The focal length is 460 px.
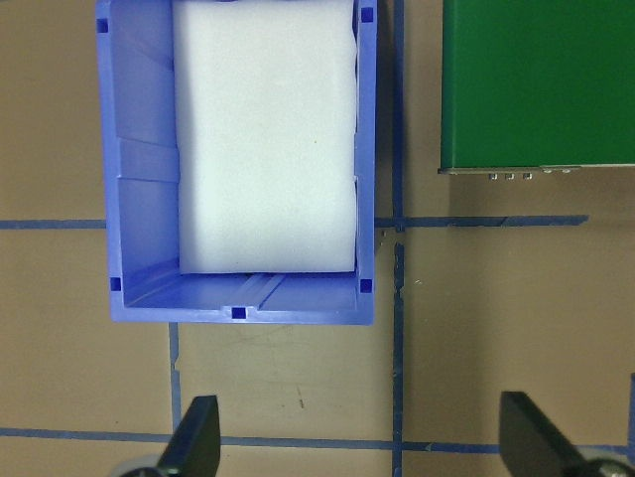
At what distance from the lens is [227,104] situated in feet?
1.419

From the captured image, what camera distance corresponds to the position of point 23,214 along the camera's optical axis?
1.629 feet

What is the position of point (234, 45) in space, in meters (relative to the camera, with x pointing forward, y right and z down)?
(0.428, -0.081, -0.180)

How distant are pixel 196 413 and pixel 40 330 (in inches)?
18.68

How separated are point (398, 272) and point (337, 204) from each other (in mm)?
98

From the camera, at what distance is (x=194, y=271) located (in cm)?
44.7

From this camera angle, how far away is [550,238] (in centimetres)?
45.0

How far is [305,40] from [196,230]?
0.204 metres

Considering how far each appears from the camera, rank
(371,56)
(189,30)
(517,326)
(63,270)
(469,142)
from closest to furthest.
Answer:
1. (371,56)
2. (469,142)
3. (189,30)
4. (517,326)
5. (63,270)

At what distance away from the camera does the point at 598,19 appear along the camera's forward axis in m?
0.365

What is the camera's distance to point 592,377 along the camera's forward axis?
460 mm

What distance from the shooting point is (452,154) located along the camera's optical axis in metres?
0.386

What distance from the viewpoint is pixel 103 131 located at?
0.340m

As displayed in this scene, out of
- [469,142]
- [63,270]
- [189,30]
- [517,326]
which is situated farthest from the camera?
[63,270]

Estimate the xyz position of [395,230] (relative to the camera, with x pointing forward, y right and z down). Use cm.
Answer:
(46.2, 7.4, -0.9)

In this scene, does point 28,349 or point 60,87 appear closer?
point 60,87

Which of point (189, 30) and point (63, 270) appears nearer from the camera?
point (189, 30)

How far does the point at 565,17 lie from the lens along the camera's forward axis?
367mm

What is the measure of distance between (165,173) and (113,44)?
0.115 m

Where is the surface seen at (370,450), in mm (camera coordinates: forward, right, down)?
(488, 52, 225)

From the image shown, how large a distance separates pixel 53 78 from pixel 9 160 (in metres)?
0.101

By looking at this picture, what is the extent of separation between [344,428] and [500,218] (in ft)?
0.890

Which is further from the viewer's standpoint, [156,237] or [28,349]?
[28,349]
